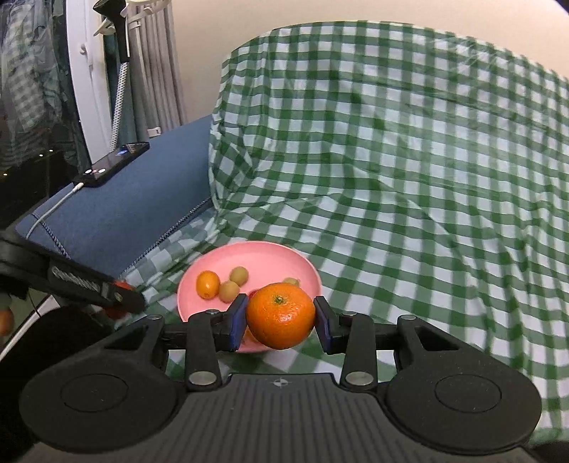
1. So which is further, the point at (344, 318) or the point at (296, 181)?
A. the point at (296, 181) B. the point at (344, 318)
A
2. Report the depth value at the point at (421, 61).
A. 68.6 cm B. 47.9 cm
B
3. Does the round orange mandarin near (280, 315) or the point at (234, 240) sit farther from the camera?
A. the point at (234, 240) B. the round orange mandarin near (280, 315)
A
